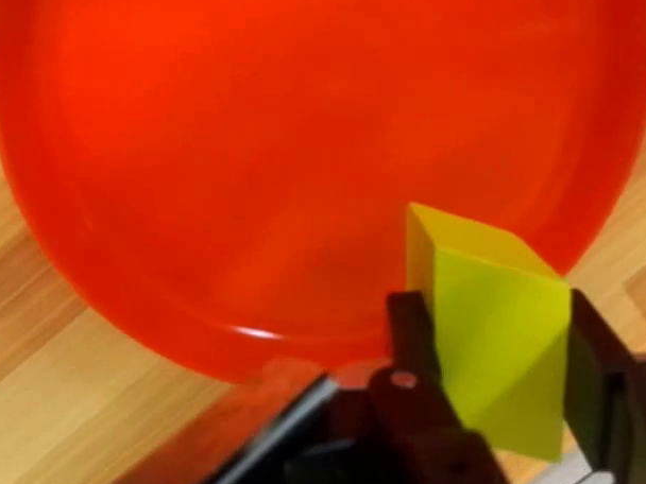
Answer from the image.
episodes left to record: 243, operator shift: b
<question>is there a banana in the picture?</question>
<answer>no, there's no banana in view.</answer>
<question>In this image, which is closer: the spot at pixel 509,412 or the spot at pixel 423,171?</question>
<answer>The spot at pixel 509,412.</answer>
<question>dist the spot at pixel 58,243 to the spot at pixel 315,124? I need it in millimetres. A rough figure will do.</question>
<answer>85 millimeters.</answer>
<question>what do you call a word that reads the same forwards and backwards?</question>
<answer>a palindrome</answer>
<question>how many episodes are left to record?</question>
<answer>243 episodes</answer>
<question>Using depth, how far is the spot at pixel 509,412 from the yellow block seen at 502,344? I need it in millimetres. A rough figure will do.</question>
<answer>14 millimeters.</answer>
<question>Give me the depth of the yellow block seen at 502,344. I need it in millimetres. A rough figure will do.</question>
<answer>156 millimeters.</answer>
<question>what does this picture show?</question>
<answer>it shows a gripper holding a yellow block by a round red-orange dish on a wooden surface.</answer>
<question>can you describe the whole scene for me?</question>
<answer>a dark gripper is holding a yellow block near the edge of a round, shiny red-orange plate or dish. underneath is a light wooden surface with visible planks. part of the gripper at the bottom is blurry.</answer>
